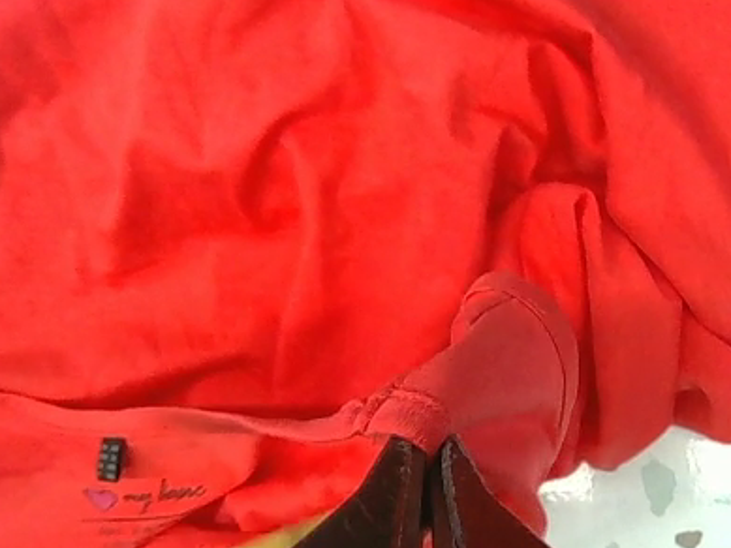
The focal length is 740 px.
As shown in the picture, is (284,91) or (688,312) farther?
(284,91)

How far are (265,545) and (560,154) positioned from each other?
0.176 metres

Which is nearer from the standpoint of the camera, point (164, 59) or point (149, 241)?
point (164, 59)

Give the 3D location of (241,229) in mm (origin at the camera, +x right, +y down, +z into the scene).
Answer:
(-48, -17, 298)

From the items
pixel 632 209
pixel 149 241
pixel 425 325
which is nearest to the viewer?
pixel 632 209

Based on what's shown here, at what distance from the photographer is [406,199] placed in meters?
0.263

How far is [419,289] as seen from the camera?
0.258 meters

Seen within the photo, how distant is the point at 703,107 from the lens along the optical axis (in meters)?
0.219

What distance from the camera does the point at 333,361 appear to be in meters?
0.287

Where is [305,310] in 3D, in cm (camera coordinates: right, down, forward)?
(-2.2, 1.4, 28.4)

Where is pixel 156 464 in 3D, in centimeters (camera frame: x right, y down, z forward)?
(-8.3, 7.6, 29.5)

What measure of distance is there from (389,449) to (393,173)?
15.5cm

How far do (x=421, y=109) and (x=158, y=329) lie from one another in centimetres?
14.7

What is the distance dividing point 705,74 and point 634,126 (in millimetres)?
27

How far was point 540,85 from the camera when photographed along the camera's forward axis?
9.39 inches

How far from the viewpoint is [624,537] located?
0.269 meters

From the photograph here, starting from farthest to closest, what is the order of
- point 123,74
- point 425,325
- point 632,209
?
1. point 123,74
2. point 425,325
3. point 632,209

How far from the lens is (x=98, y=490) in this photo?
0.308m

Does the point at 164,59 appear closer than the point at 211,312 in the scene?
Yes

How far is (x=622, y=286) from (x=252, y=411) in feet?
0.514

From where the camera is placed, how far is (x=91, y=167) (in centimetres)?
30.0

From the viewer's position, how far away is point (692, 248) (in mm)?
223

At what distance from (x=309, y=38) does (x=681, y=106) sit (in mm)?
126
